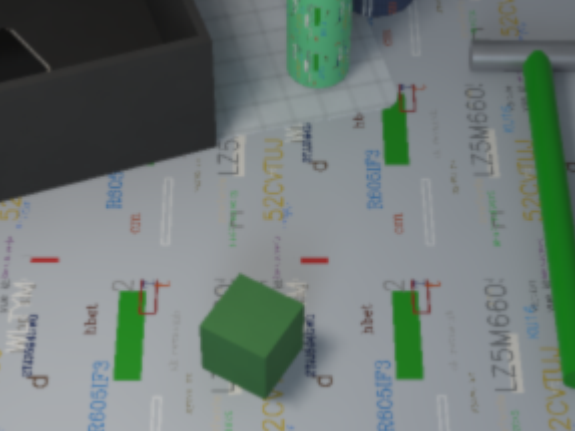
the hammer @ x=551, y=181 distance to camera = 1.23 m
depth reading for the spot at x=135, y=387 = 1.13 m
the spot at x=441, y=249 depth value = 1.21 m
